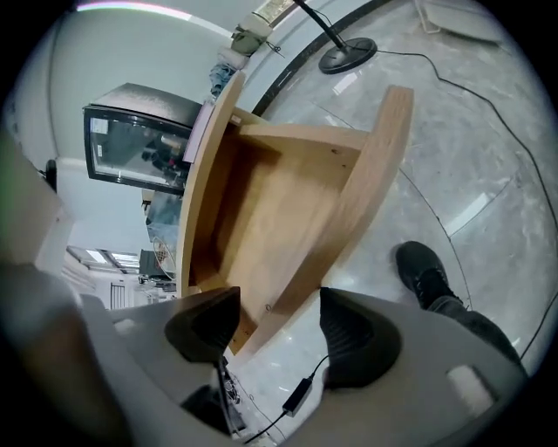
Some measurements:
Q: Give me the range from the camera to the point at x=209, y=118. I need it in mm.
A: ~255 millimetres
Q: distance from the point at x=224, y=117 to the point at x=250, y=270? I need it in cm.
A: ~25 centimetres
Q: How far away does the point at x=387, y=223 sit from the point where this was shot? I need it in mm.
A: ~331 millimetres
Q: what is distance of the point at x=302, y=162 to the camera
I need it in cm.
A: ~18 centimetres
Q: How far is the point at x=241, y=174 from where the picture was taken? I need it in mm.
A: ~271 millimetres
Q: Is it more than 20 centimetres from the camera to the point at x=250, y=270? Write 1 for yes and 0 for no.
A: 1
